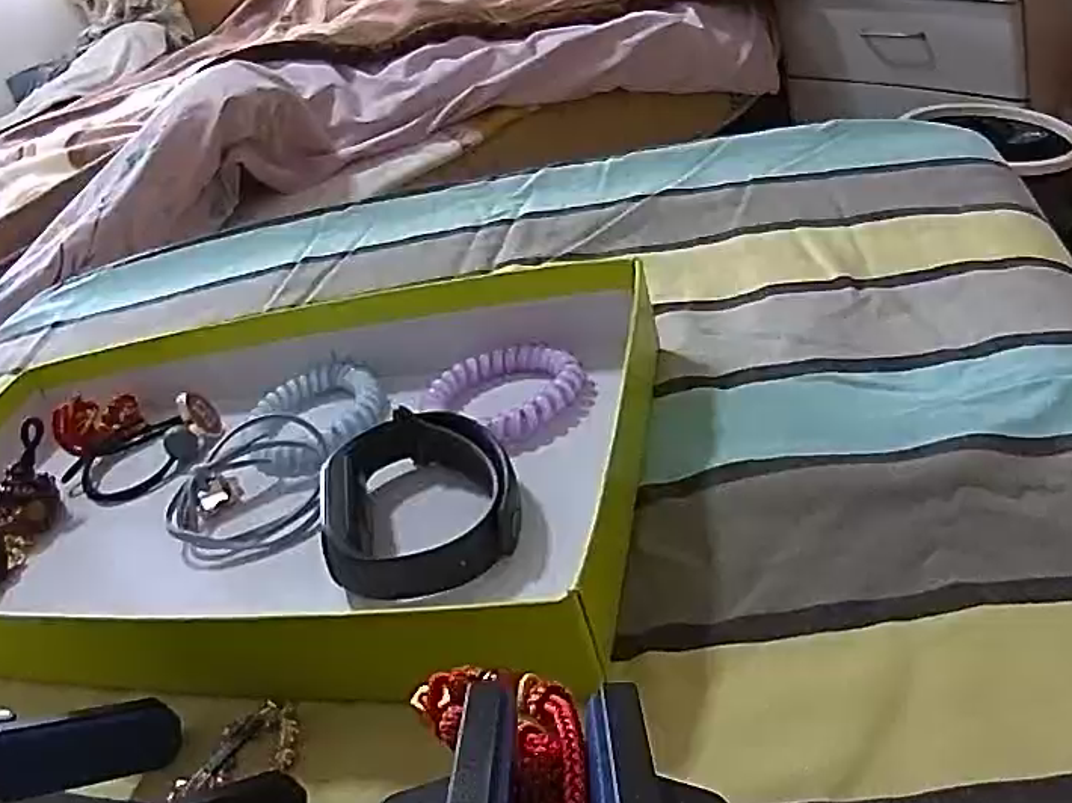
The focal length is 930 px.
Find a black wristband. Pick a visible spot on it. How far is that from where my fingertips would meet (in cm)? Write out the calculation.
Where the fingertips would meet: at (548, 737), depth ≈ 12.9 cm
Black wristband: at (459, 444), depth ≈ 26.5 cm
Ahead = object depth - fingertip depth = 26.5 - 12.9 = 13.6 cm
Right of the fingertips ≈ -2.4 cm
Down from the fingertips ≈ -4.7 cm
Straight-line distance = √(ahead² + right² + down²) = √(13.6² + (-2.4)² + (-4.7)²) = 14.6 cm
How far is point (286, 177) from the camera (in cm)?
93.7
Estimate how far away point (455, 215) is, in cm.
45.0
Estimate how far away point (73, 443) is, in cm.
33.8
